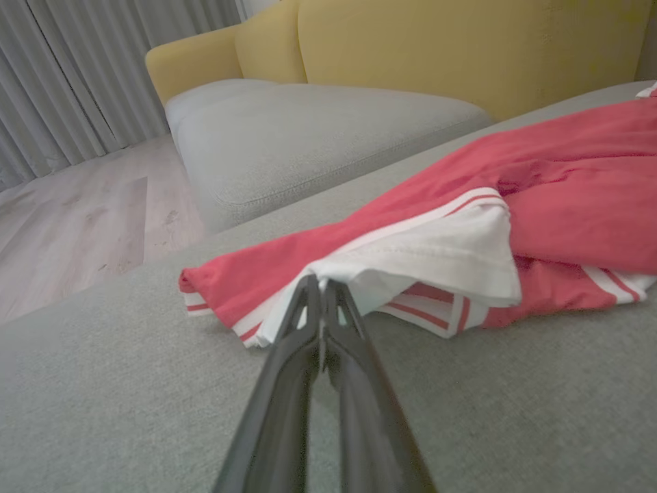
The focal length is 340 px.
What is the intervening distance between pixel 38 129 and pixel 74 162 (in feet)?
1.186

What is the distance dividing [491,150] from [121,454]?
0.979ft

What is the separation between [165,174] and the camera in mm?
1972

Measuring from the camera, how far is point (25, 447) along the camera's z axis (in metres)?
0.159

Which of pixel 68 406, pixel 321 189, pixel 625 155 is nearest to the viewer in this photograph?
pixel 68 406

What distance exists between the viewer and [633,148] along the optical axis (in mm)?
215

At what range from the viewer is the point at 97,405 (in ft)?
0.562

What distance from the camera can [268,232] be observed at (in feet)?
0.987

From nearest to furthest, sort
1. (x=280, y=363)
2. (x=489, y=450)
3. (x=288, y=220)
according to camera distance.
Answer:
(x=280, y=363), (x=489, y=450), (x=288, y=220)

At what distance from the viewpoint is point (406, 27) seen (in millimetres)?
810

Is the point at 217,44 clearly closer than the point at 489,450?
No

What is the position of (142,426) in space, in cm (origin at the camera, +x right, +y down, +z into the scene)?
(-9.1, 8.8, 15.4)

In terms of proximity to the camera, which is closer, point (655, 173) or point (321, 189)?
point (655, 173)

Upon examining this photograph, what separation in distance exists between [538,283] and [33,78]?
375.2 centimetres

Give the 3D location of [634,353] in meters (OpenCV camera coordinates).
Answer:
(0.130, 0.045, 0.136)

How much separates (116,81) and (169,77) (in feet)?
3.150

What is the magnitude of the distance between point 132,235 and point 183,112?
0.571 m

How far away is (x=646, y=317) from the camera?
0.148 m

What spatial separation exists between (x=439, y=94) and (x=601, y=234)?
0.723m

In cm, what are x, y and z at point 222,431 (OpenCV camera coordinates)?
(-4.8, 8.3, 14.5)

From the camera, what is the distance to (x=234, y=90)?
1.519 m

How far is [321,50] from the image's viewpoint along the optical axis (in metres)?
1.247

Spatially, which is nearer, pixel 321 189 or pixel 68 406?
pixel 68 406
